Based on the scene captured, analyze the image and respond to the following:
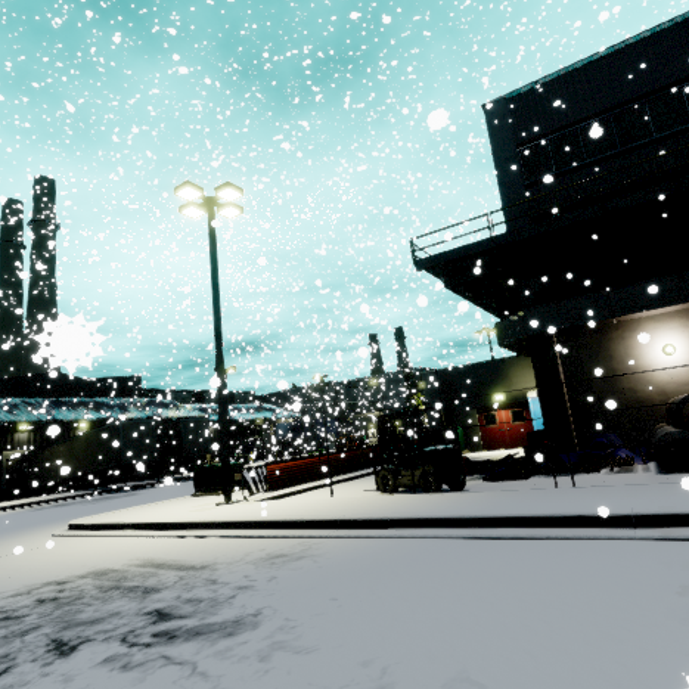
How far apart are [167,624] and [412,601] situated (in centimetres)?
268

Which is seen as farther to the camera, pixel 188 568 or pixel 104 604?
pixel 188 568

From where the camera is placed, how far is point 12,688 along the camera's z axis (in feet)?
13.7

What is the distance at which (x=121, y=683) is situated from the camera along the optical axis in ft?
13.0

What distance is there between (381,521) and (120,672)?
17.0 ft

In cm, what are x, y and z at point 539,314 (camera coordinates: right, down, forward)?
(715, -108, 1708)

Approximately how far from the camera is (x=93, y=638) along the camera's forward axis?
5.13 meters

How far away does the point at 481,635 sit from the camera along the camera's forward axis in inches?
157

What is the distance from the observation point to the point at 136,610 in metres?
5.92

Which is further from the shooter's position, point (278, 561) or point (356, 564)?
point (278, 561)

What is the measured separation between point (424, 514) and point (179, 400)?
62.3 metres

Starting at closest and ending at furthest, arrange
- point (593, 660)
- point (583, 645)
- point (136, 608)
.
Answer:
point (593, 660) → point (583, 645) → point (136, 608)

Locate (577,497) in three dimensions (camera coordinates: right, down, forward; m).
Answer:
(4.14, 2.72, 8.26)

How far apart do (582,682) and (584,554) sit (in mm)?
3150

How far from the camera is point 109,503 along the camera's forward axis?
23.1 metres

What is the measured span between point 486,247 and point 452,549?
1205cm

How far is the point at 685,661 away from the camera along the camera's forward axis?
3.18m

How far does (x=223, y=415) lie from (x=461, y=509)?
8542 mm

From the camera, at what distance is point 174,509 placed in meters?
14.4

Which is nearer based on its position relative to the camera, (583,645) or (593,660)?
(593,660)

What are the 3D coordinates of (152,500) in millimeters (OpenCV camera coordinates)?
(-8688, 7120, 21793)

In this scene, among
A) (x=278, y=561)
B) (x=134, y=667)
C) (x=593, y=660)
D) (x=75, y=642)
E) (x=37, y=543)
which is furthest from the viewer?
(x=37, y=543)

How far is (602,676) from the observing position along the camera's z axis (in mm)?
3143
